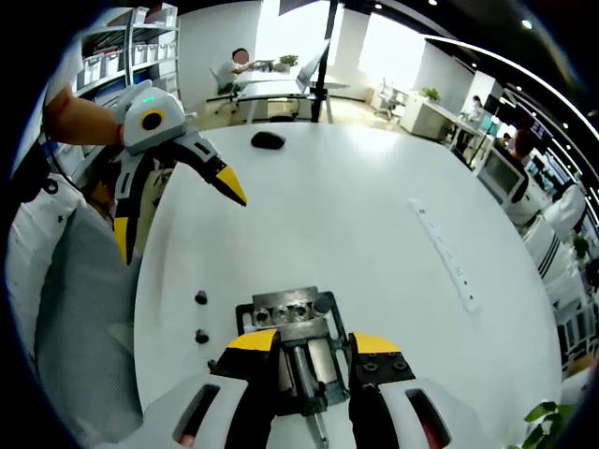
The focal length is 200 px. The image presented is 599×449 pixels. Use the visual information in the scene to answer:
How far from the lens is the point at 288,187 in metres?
0.404

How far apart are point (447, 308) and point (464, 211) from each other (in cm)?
35.8

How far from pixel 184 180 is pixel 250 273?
0.302 meters

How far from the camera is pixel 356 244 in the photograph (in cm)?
33.8

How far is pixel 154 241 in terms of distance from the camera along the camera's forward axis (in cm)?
28.5

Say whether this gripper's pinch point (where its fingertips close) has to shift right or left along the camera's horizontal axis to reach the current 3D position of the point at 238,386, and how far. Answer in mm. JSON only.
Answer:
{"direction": "left", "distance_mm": 30}

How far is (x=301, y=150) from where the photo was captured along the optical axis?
1.669ft

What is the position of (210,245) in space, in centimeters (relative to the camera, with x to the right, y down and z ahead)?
(-16.3, 0.9, 29.9)

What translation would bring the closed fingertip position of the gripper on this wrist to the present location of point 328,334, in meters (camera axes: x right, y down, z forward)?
(0.018, 0.046, 0.084)

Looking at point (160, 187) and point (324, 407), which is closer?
point (324, 407)

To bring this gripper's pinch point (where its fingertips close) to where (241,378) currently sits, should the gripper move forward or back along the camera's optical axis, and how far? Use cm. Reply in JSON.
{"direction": "back", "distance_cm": 6.4}

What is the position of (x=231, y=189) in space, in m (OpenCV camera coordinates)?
(-0.084, -0.055, 0.199)

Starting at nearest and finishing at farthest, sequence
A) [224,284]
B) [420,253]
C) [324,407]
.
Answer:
[324,407], [224,284], [420,253]

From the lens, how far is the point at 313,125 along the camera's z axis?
2.071 feet

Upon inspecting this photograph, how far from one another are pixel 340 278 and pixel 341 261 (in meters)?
0.030

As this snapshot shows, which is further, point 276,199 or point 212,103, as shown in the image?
point 212,103

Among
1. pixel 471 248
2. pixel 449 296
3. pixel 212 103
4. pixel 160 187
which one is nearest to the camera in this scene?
pixel 449 296

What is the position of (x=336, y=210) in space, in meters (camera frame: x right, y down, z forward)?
(0.053, -0.056, 0.380)

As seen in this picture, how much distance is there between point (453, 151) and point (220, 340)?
4220 millimetres

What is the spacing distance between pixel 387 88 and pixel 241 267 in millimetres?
4405

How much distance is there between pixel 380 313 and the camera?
10.51 inches

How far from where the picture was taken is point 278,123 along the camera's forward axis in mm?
615

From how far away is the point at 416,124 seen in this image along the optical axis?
111.04 inches

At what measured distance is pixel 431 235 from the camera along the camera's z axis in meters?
0.380

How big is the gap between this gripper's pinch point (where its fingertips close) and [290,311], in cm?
9.0

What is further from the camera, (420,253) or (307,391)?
(420,253)

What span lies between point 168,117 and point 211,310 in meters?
0.250
